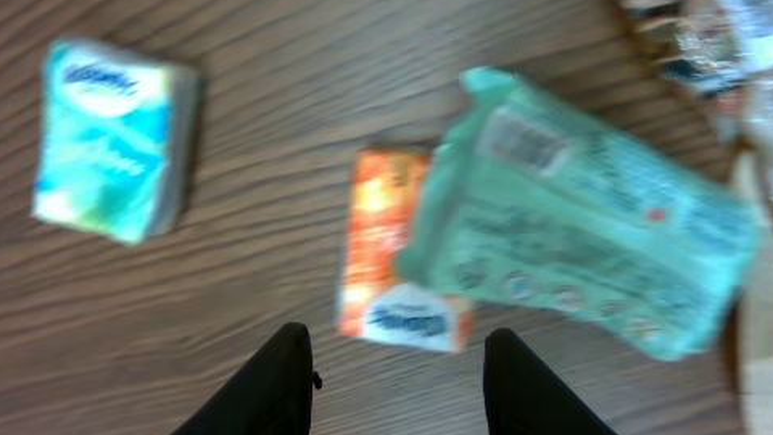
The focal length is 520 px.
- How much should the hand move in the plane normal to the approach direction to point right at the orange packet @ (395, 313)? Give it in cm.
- It's 0.3 cm to the left and 6.5 cm down in the gripper's frame.
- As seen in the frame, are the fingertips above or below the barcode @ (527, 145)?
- The fingertips appear below the barcode @ (527, 145) in the frame.
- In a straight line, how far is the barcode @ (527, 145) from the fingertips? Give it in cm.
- It measures 9.7 cm.
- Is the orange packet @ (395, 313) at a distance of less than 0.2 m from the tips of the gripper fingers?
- Yep
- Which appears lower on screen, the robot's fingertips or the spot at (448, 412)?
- In the picture, the spot at (448, 412) appears lower than the robot's fingertips.
